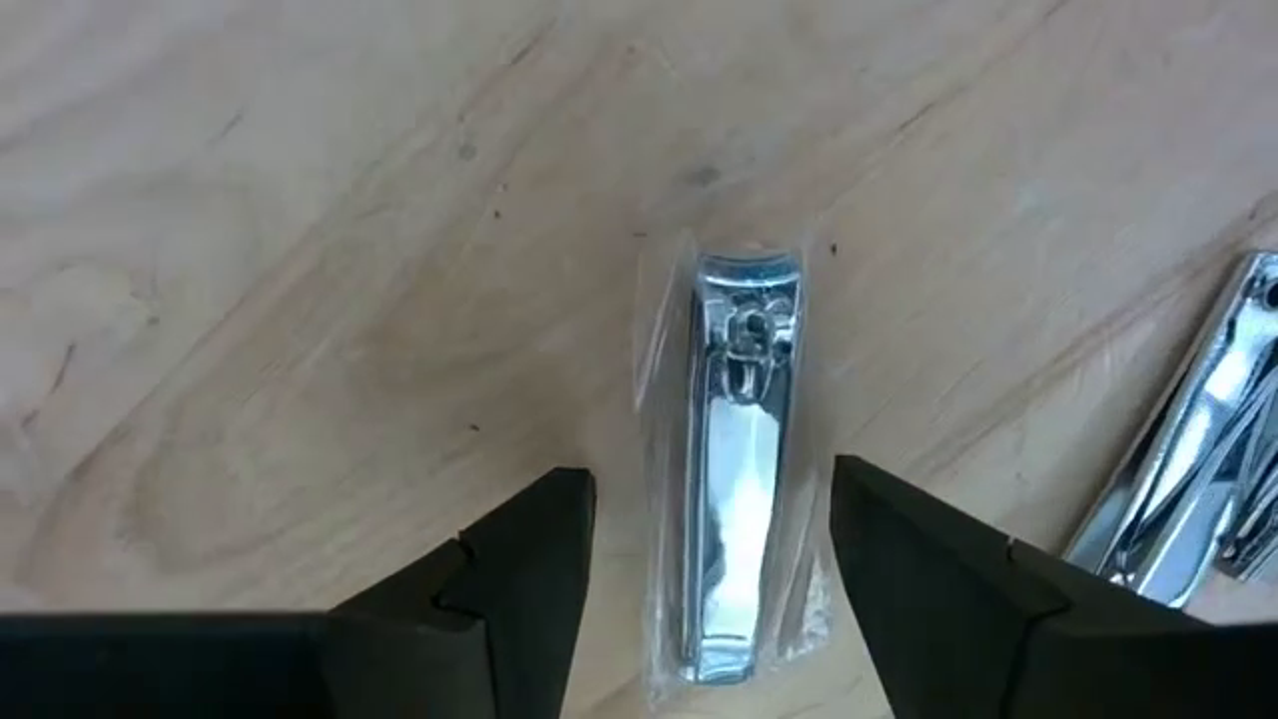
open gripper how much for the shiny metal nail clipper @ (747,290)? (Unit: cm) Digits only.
1.4

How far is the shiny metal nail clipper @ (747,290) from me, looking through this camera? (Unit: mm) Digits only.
85

